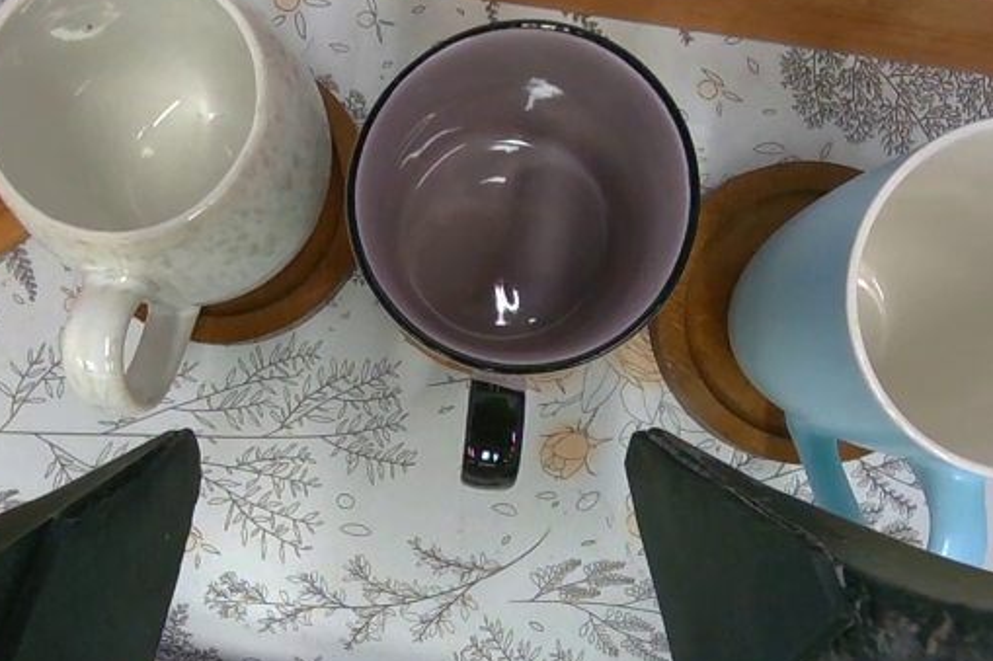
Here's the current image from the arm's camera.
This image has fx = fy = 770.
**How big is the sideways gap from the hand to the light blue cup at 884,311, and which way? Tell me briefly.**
Probably 6.4in right.

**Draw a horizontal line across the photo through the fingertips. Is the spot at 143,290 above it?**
Yes.

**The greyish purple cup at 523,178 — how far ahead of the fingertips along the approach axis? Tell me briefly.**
Something like 5.5in.

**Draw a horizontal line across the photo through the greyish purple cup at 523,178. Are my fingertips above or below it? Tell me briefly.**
In the photo, the fingertips are below the greyish purple cup at 523,178.

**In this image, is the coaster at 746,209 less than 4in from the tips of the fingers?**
no

